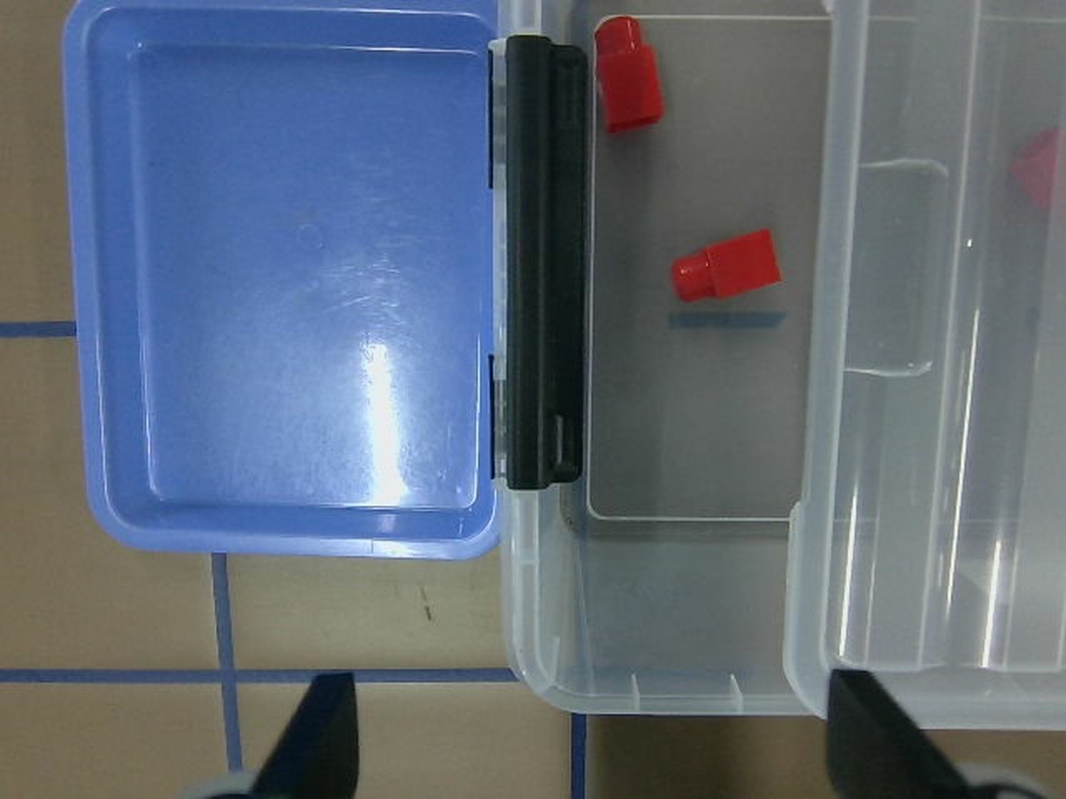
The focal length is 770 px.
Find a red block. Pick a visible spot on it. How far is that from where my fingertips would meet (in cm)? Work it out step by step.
Where the fingertips would meet: at (596, 679), depth ~ 16.0 cm
Red block: at (738, 265), depth ~ 43.8 cm
Forward = object depth - fingertip depth = 43.8 - 16.0 = 27.8 cm
Right of the fingertips ~ 10.1 cm
Down from the fingertips ~ -13.4 cm
Total distance = sqrt(forward**2 + right**2 + down**2) = sqrt(27.8**2 + 10.1**2 + (-13.4)**2) = 32.5 cm
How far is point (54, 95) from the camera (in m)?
0.463
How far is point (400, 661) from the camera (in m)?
0.518
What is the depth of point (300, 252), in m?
0.476
